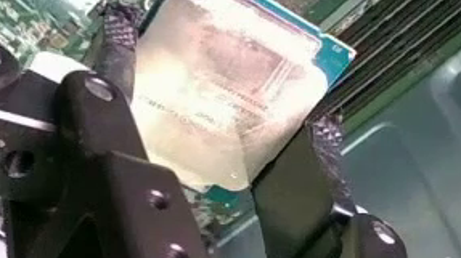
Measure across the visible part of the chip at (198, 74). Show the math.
Real size ≈ 4.2 cm
Opposite edges: (138, 38), (293, 130)
Apparent size = sqrt((293 - 138)^2 + (130 - 38)^2) = 180 px
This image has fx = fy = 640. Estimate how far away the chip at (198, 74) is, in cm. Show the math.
Distance from the camera = focal length * real size / apparent size = 640 * 4.2 / 180 = 14.9 cm
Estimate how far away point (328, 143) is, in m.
0.147
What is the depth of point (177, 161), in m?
0.154
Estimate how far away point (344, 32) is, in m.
0.293
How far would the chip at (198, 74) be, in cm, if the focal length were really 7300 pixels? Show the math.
Distance from the camera = focal length * real size / apparent size = 7300 * 4.2 / 180 = 170.3 cm
